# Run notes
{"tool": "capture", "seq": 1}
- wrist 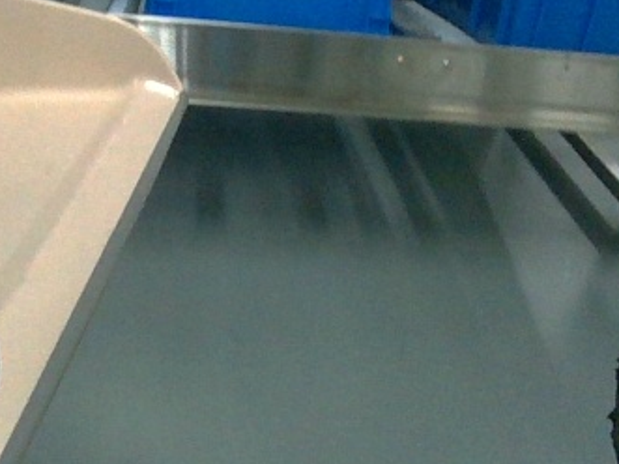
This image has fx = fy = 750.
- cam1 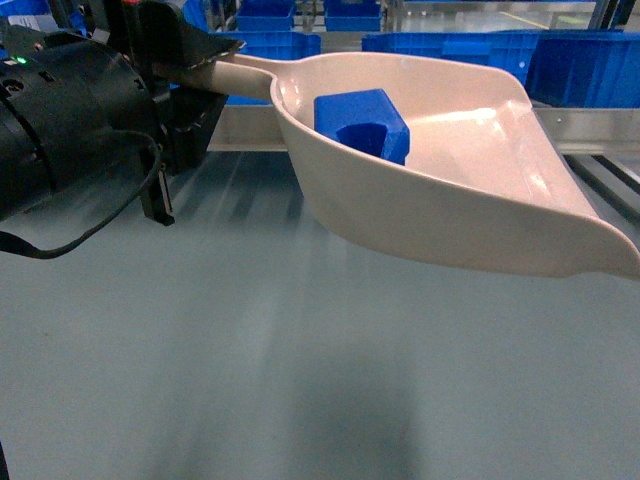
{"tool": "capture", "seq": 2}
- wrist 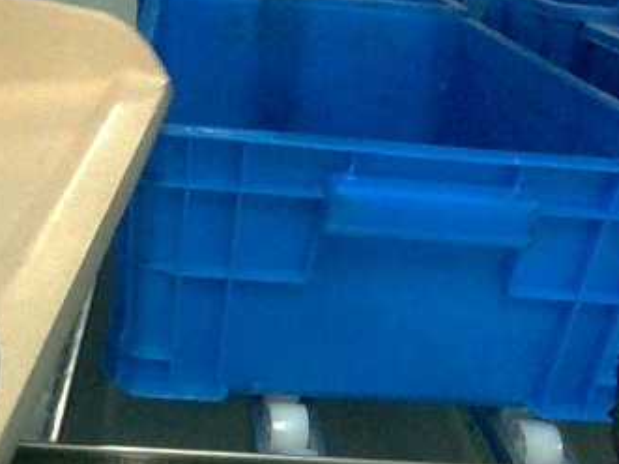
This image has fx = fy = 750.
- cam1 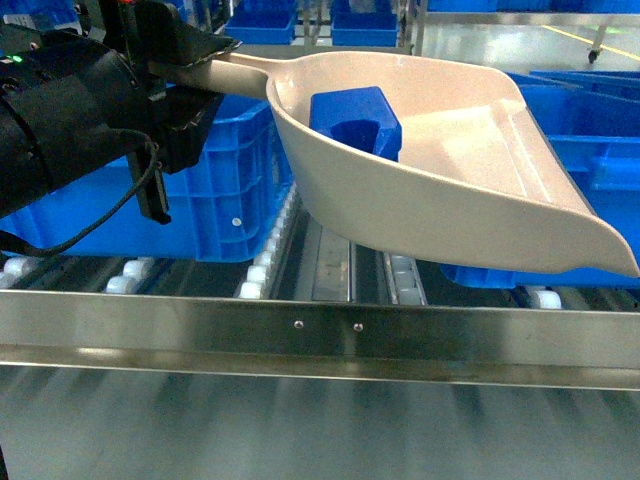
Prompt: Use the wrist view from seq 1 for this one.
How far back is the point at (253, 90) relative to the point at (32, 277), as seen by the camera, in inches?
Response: 23.3 in

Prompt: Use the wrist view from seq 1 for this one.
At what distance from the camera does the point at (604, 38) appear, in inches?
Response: 39.8 in

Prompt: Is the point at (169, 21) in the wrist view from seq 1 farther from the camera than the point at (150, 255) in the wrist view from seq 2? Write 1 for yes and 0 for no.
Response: 1

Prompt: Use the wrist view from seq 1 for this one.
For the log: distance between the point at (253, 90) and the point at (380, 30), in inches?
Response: 6.8 in

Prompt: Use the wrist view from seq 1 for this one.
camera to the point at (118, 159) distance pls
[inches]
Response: 11.1 in

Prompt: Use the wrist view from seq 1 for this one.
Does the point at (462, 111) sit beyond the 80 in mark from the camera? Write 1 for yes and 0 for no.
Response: 0

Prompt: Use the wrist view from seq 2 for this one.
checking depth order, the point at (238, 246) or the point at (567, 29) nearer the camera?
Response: the point at (238, 246)

